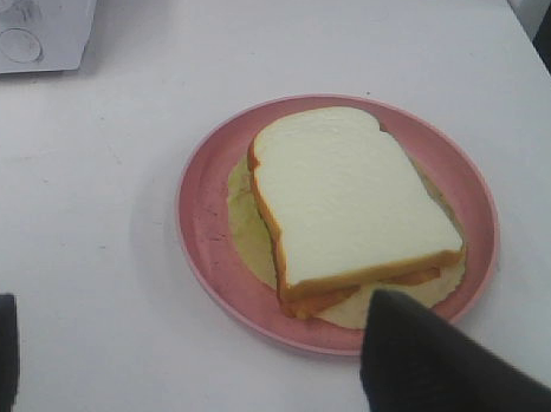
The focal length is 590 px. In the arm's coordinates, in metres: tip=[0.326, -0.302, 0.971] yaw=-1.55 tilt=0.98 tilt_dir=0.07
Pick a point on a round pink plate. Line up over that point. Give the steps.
Round pink plate: at (208, 228)
Spot straight below the gripper: below the picture
Error right in the picture ≈ 0.003 m
Error up in the picture ≈ 0.170 m
Picture right, in the arm's axes = (cos(yaw), sin(yaw)) = (cos(-1.55), sin(-1.55)) = (0.021, -1.000)
Picture up, in the arm's axes = (-sin(yaw), cos(yaw)) = (1.000, 0.021)
Move = error right * picture right + error up * picture up = 0.003 * (0.021, -1.000) + 0.170 * (1.000, 0.021) = (0.170, 0.001) m
Goal = tip + move = (0.326, -0.302) + (0.170, 0.001) = (0.496, -0.301) m
Length of the move = sqrt(0.170^2 + 0.001^2) = 0.170 m
Lined up already (within 0.02 m)? 0.170 >= 0.02, so no
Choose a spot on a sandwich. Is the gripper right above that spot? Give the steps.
Sandwich: at (350, 206)
Spot straight below the gripper: below the picture
Error right in the picture ≈ 0.091 m
Error up in the picture ≈ 0.156 m
Picture right, in the arm's axes = (cos(yaw), sin(yaw)) = (cos(-1.55), sin(-1.55)) = (0.021, -1.000)
Picture up, in the arm's axes = (-sin(yaw), cos(yaw)) = (1.000, 0.021)
Move = error right * picture right + error up * picture up = 0.091 * (0.021, -1.000) + 0.156 * (1.000, 0.021) = (0.158, -0.088) m
Goal = tip + move = (0.326, -0.302) + (0.158, -0.088) = (0.484, -0.390) m
Length of the move = sqrt(0.158^2 + (-0.088)^2) = 0.181 m
Lined up (within 0.02 m)? 0.181 >= 0.02, so no
